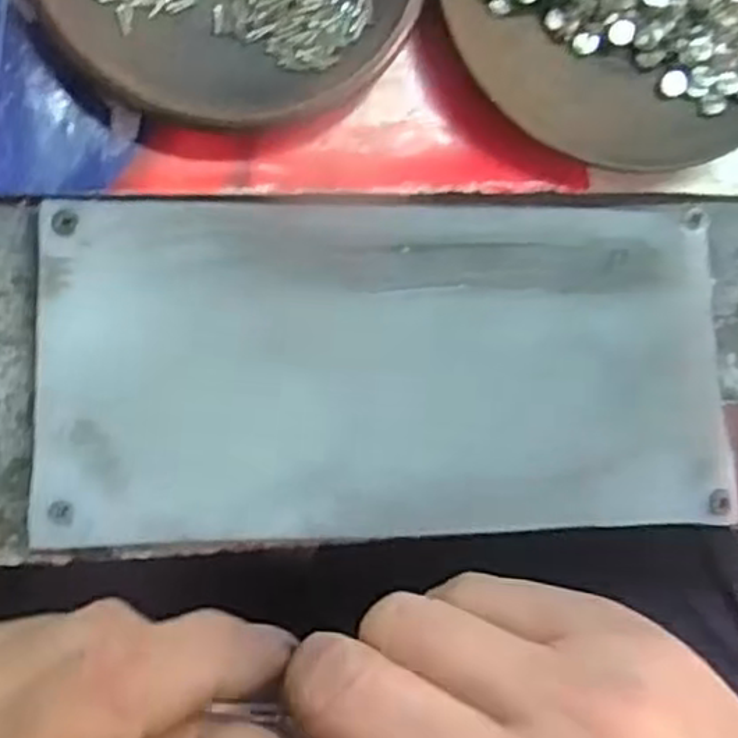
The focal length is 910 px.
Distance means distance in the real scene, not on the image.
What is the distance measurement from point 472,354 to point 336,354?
4.2 centimetres

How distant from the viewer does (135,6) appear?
240 mm

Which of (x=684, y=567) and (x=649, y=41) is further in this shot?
(x=684, y=567)

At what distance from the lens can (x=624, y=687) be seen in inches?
6.45

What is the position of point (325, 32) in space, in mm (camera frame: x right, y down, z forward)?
(-13, -96, 252)

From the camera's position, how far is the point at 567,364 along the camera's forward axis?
10.91 inches

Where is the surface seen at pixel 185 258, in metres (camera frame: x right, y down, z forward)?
(-0.050, -0.030, 0.242)

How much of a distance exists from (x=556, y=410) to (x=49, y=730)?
16.8 centimetres

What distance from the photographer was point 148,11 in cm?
24.2

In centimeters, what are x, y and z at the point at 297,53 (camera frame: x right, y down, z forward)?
(-2.0, -9.0, 25.0)

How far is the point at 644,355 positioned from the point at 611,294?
2.0 cm

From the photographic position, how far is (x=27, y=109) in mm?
238

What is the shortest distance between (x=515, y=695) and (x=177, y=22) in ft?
0.622

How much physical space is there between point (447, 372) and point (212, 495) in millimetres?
76

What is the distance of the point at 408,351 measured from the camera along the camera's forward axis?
0.262 meters

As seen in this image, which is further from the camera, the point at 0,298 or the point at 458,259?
the point at 458,259

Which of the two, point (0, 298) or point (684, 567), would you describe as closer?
point (0, 298)

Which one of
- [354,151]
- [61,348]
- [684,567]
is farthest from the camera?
[684,567]

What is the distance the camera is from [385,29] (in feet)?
0.833

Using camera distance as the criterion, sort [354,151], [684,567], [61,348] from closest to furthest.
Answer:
[61,348] < [354,151] < [684,567]

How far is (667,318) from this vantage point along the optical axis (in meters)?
0.283

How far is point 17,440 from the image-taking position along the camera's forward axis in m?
0.242

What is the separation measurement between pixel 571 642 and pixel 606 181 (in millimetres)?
155
